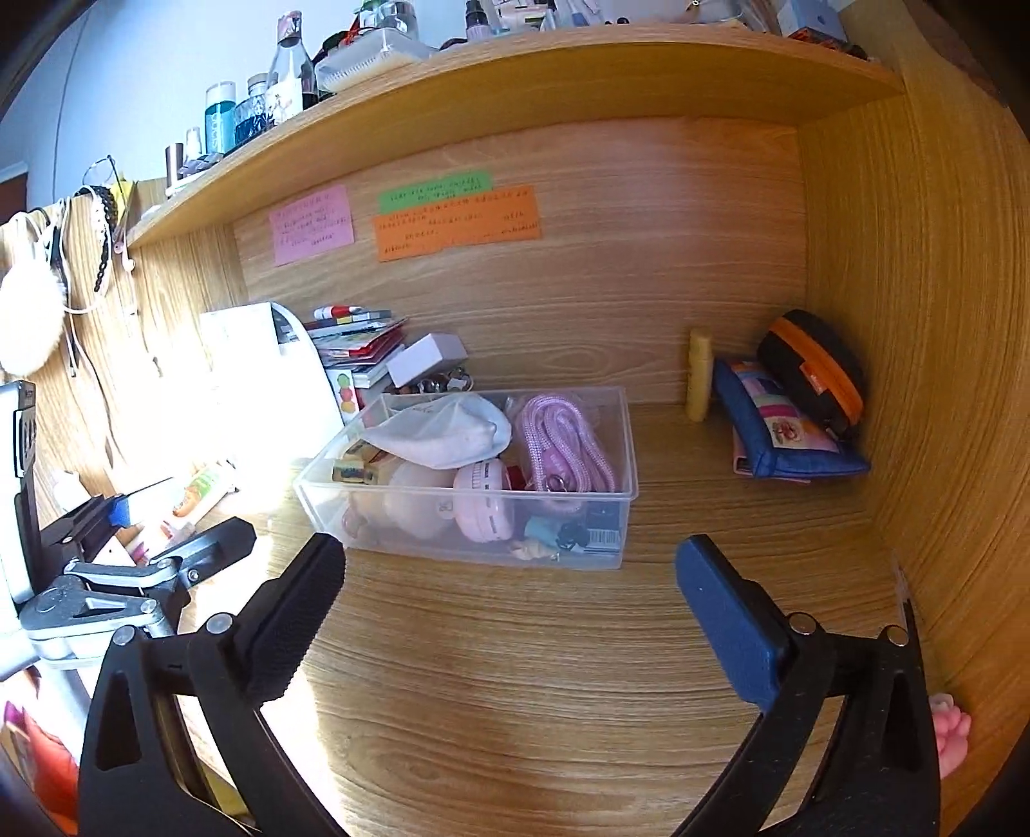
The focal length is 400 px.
Input: Which one is deeper in the image, the black-orange pouch near column 815, row 374 or the yellow tube?
(1) the yellow tube
(2) the black-orange pouch
Output: 1
Input: The pink round fan, length end to end? Round it.
Output: 2 inches
Input: the depth at the pink round fan?
(1) 2 inches
(2) 10 inches
(3) 6 inches
(4) 4 inches
Output: 2
Input: Kindly provide the distance between the blue pencil case near column 786, row 432 and the white cloth pouch near column 445, row 432.
(1) 43 inches
(2) 11 inches
(3) 86 inches
(4) 21 inches
Output: 2
